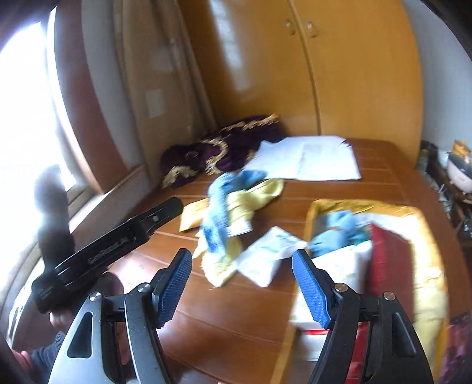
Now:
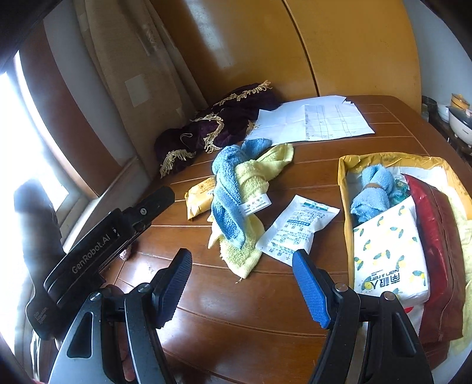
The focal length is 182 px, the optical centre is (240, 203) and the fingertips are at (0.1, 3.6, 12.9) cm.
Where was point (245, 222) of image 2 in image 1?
[227, 242]
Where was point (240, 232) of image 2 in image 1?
[222, 249]
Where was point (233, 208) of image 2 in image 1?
[220, 229]
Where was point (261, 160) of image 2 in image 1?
[251, 191]
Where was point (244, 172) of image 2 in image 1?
[234, 200]
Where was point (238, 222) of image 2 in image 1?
[222, 240]
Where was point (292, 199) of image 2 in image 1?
[270, 229]
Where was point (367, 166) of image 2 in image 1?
[337, 210]
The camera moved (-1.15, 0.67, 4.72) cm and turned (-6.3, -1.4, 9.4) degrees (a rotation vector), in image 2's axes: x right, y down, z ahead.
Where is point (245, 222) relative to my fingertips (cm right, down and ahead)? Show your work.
In image 1: (227, 242)
Lens distortion: small
Without the rotation = (227, 242) rotated by (6.3, 1.4, -9.4) degrees = (236, 223)
Parallax in x = 236 - 245 = -9 px, too small to triangulate
Depth ≈ 21.6 cm
Right of the camera = (x - centre x) * depth / focal length = (245 - 240) * 21.6 / 182 = 0.6 cm
Down from the camera = (y - centre y) * depth / focal length = (222 - 203) * 21.6 / 182 = 2.3 cm
From the fingertips = (right, down, depth) - fingertips = (0.6, 2.3, 21.6) - (0.1, 3.6, 12.9) = (0.5, -1.3, 8.7) cm
If I closed now, would that point be between the fingertips? no
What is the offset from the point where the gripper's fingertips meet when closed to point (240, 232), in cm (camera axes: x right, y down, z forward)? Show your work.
In image 1: (222, 249)
Lens distortion: small
Without the rotation = (222, 249) rotated by (6.3, 1.4, -9.4) degrees = (233, 230)
Parallax in x = 233 - 240 = -7 px, too small to triangulate
Depth ≈ 20.1 cm
Right of the camera = (x - centre x) * depth / focal length = (240 - 240) * 20.1 / 182 = 0.0 cm
Down from the camera = (y - centre y) * depth / focal length = (232 - 203) * 20.1 / 182 = 3.2 cm
From the fingertips = (right, down, depth) - fingertips = (0.0, 3.2, 20.1) - (0.1, 3.6, 12.9) = (-0.1, -0.4, 7.2) cm
If I closed now, would that point be between the fingertips? no
